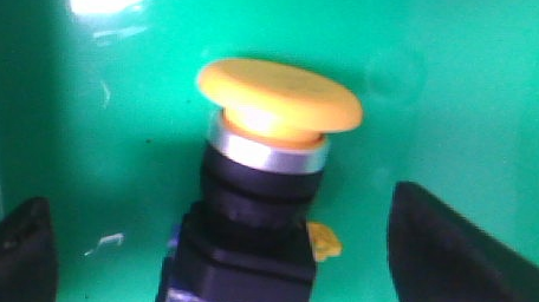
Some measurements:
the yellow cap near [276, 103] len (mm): 36
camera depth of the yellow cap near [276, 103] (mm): 119
